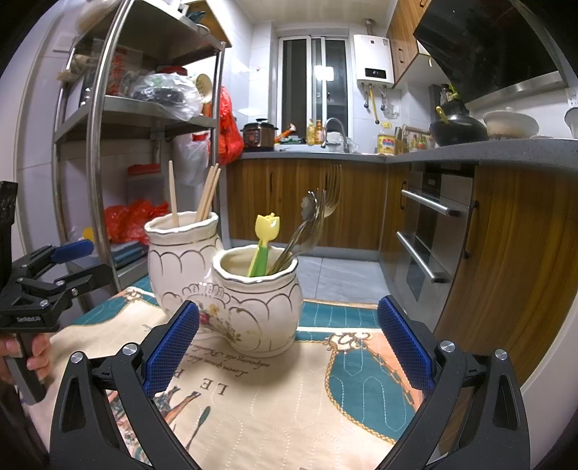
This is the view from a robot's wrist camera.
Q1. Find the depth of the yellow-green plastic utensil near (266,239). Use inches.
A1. 8.6 in

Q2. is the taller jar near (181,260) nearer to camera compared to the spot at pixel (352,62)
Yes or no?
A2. yes

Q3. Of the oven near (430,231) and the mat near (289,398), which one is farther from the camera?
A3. the oven

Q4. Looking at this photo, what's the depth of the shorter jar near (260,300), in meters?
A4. 0.181 m

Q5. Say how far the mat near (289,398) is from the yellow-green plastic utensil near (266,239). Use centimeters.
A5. 15.4 cm

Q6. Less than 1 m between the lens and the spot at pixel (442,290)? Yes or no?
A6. yes

